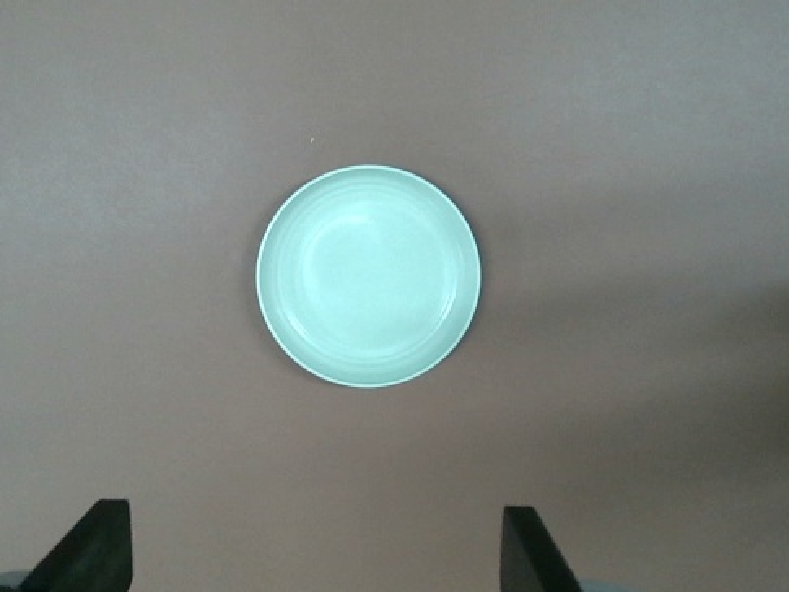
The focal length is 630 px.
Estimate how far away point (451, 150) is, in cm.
52.5
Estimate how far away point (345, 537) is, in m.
0.581
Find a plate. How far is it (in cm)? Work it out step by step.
Location: (368, 256)
Endpoints: (257, 275), (479, 275)
Size in the image = 479 − 257 = 222 px
Real size ≈ 18.5 cm
Depth = focal length × real size ÷ size in the image = 630 × 18.5 ÷ 222 = 52.5 cm
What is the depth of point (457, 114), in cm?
52.0
